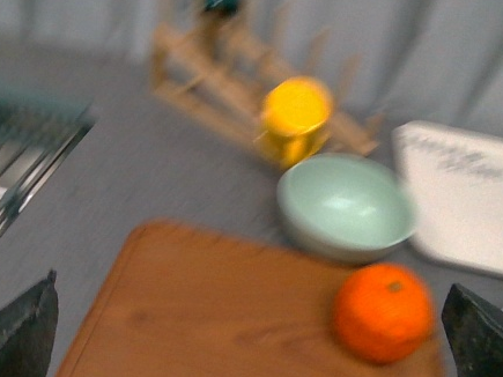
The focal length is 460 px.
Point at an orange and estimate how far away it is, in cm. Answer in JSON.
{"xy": [383, 307], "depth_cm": 35.7}
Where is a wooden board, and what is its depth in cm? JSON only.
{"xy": [206, 361], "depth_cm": 38.4}
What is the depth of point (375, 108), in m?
0.728
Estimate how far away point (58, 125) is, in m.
0.653
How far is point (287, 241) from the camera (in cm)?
50.8
